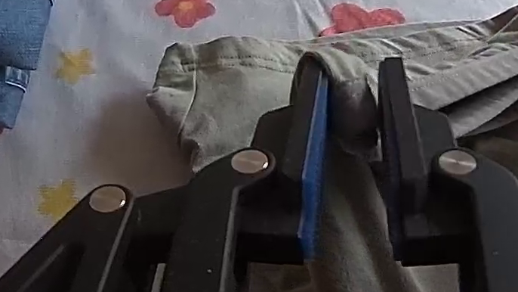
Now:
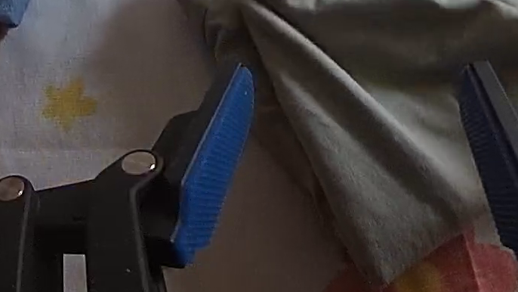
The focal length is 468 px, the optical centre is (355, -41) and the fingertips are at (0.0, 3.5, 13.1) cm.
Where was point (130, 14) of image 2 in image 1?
[113, 119]
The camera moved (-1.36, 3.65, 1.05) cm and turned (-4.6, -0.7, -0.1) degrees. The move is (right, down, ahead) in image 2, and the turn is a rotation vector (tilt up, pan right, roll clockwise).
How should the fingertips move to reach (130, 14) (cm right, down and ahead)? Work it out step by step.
Match in image 1: (113, 119)
Lens distortion: too large to triangulate
Depth ≈ 18.9 cm
Right of the camera ≈ -10.0 cm
Down from the camera ≈ 2.4 cm
Offset = (right, down, depth) − fingertips = (-10.0, 2.4, 18.9) − (0.0, 3.5, 13.1) = (-10.0, -1.1, 5.8) cm
If I closed now, would that point be between the fingertips? no
